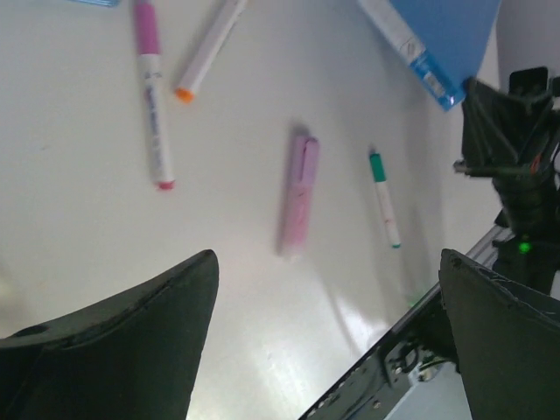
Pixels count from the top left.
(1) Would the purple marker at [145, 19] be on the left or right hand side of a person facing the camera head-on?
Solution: right
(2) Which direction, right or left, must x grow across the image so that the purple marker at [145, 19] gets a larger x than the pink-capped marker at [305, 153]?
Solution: left
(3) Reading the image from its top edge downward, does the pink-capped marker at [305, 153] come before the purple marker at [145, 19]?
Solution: no
